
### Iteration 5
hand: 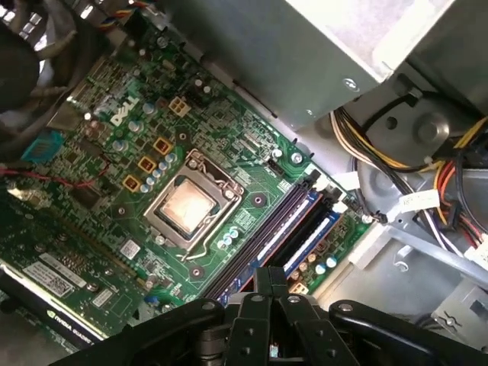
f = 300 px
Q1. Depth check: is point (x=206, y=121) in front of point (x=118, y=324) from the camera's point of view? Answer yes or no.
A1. no


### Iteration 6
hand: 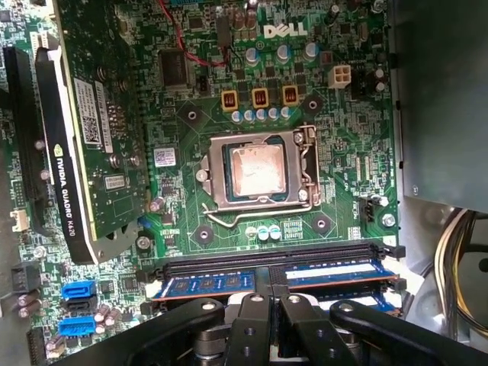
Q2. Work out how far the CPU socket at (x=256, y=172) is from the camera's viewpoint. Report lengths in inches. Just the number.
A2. 7.3

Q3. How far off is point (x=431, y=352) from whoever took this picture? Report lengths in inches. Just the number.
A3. 3.1

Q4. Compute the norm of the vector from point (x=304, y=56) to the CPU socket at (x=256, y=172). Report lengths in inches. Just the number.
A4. 3.0

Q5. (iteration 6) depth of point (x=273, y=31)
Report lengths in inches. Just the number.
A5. 7.2

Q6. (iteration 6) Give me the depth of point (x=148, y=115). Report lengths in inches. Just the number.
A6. 7.3

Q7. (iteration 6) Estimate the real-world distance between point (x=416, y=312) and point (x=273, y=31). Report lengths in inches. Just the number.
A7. 8.3

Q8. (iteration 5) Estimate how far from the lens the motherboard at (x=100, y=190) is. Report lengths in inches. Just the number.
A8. 9.1

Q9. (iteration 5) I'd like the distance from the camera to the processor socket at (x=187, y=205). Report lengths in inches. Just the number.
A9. 8.9

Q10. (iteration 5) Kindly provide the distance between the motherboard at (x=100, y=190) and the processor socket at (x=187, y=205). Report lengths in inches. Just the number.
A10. 2.7

